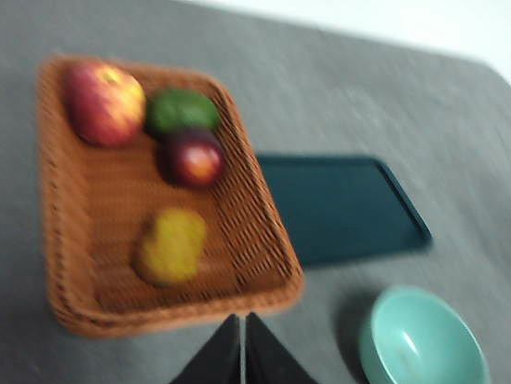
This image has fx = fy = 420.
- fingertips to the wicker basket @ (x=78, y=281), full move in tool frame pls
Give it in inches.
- 4.8 in left; 3.0 in down; 6.7 in forward
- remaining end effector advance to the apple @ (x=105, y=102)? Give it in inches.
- 11.4 in
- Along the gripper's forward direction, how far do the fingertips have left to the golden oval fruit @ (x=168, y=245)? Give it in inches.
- 7.9 in
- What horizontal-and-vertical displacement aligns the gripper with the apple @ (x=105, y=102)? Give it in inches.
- 4.9 in left; 1.6 in up
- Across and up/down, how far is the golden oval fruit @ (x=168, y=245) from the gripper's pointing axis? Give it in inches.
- 2.4 in left; 2.4 in down
